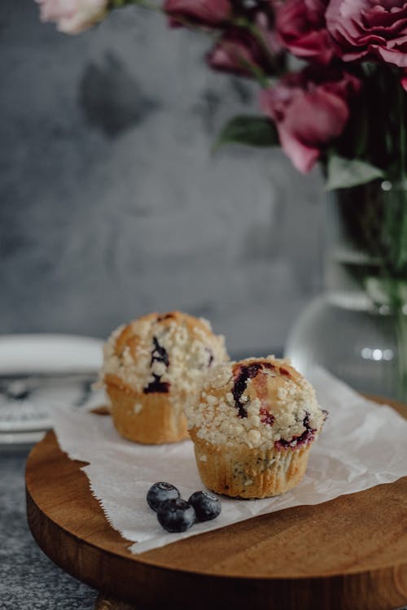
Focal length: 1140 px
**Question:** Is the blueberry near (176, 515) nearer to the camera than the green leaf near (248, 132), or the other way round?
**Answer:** The blueberry

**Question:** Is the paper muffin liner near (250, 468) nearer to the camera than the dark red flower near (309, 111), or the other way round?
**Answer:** The paper muffin liner

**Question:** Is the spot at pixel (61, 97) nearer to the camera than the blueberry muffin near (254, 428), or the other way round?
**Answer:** The blueberry muffin near (254, 428)

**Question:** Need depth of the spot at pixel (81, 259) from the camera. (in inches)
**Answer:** 40.3 inches

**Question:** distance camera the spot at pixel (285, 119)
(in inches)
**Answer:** 28.1 inches

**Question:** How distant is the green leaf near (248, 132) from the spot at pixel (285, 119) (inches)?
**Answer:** 2.5 inches

